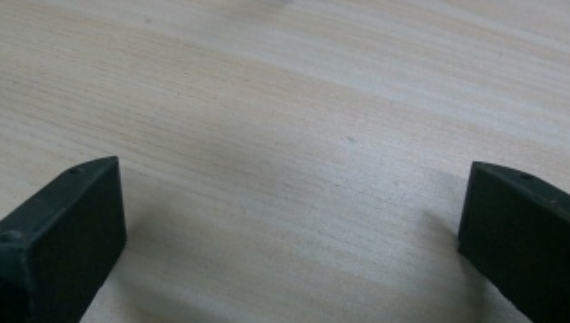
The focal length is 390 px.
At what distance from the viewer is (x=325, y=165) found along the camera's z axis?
0.491ft

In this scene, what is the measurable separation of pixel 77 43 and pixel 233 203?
0.354 feet

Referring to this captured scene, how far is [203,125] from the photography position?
154 mm

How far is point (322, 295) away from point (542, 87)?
0.132 m

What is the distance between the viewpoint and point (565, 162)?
15.7 cm

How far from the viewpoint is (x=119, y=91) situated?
159 mm

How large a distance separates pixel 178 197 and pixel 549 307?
0.360 ft

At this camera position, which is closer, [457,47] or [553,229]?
[553,229]

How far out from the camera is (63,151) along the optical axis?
0.144 metres

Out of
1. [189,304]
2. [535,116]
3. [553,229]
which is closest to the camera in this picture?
[553,229]

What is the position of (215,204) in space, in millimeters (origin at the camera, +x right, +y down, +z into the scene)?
(-25, 16, 140)

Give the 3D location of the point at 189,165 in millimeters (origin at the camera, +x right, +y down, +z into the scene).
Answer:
(-37, 2, 146)

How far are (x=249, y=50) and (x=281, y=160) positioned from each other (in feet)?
0.189

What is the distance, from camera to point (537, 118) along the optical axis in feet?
0.544

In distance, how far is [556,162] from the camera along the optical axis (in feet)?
0.513

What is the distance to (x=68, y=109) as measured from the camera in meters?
0.153

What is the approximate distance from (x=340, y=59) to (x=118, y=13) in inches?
4.30

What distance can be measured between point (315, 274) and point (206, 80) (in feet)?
0.299

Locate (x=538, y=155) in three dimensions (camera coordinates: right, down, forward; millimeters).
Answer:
(98, -3, 157)

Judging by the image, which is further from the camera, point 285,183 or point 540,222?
point 285,183

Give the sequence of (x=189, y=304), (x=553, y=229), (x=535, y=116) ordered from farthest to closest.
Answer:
(x=535, y=116)
(x=189, y=304)
(x=553, y=229)

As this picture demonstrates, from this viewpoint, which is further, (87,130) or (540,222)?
(87,130)

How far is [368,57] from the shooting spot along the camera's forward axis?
0.176 m
